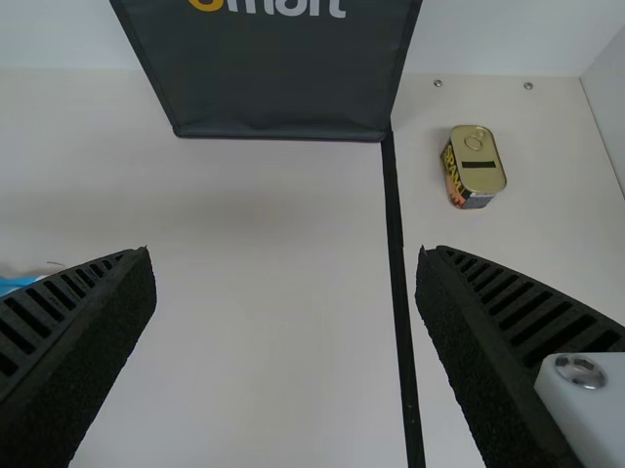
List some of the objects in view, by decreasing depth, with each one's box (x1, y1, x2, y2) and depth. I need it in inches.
1. gold tin can: [440, 125, 507, 209]; 18.2 in
2. dark gray fabric bin: [111, 0, 422, 141]; 16.9 in

